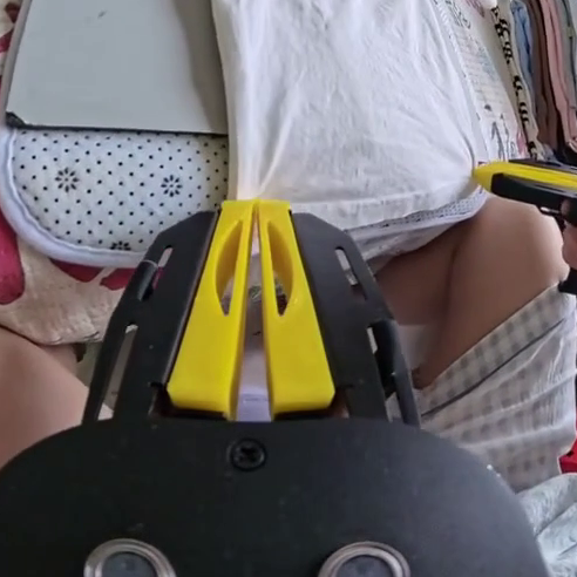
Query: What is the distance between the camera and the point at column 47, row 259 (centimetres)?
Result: 12.7 cm
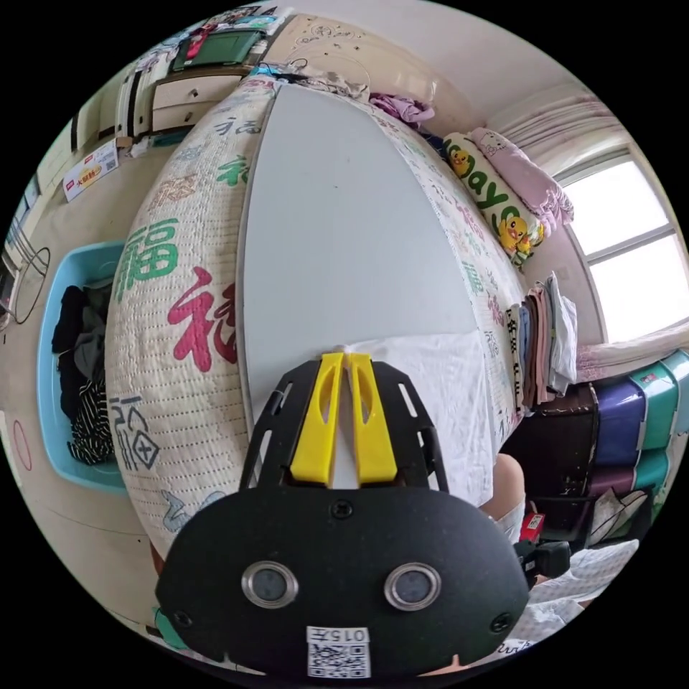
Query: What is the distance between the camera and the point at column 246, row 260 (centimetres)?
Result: 17.1 cm
